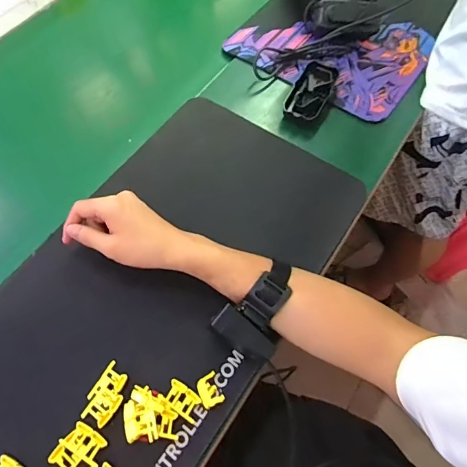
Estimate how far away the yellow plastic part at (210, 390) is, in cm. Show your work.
Opposite edges: (204, 376), (216, 405)
Real size ≈ 3.4 cm
Size in the image = √((216 - 204)² + (405 - 376)²) = 31 px
Focal length ≈ 390 px
Depth = focal length · real size / size in the image = 390 · 3.4 / 31 = 42.8 cm
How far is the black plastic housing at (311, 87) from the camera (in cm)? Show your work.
Opposite edges: (327, 65), (298, 118)
Real size ≈ 9.2 cm
Size in the image = √((327 - 298)² + (118 - 65)²) = 60 px
Depth = focal length · real size / size in the image = 390 · 9.2 / 60 = 59.8 cm
